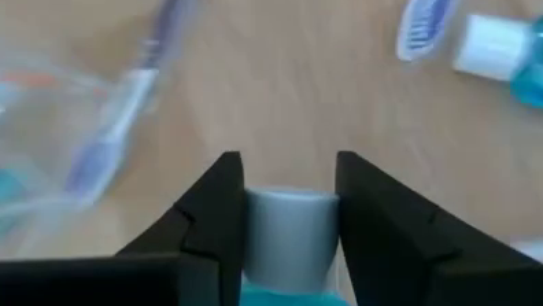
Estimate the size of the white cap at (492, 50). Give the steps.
Real span ≈ 2.3 cm
Opposite edges: (486, 76), (500, 18)
Apparent span = √((500 - 486)² + (76 - 18)²) = 60 px
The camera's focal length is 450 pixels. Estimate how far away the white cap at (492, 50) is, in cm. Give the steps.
Depth = focal length × real span / apparent span = 450 × 2.3 / 60 = 17.2 cm
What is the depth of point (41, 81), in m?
0.211
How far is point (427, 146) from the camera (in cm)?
17.7
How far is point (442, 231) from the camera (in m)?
0.067
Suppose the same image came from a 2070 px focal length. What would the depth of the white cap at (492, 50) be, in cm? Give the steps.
Depth = focal length × real span / apparent span = 2070 × 2.3 / 60 = 79.3 cm
